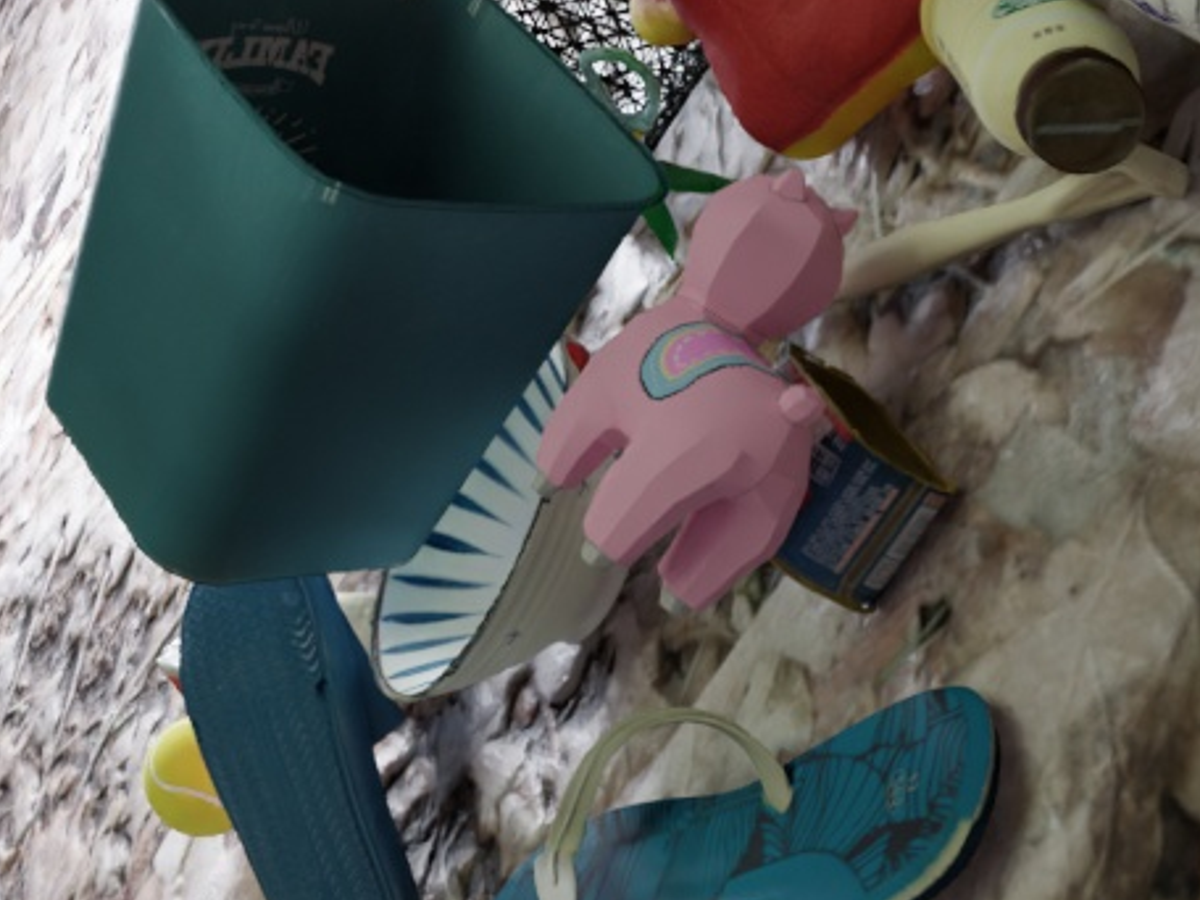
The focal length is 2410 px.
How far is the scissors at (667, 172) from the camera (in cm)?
109.8
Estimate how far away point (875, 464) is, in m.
0.886
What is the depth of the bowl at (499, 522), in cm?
107.6
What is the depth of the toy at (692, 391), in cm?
89.4
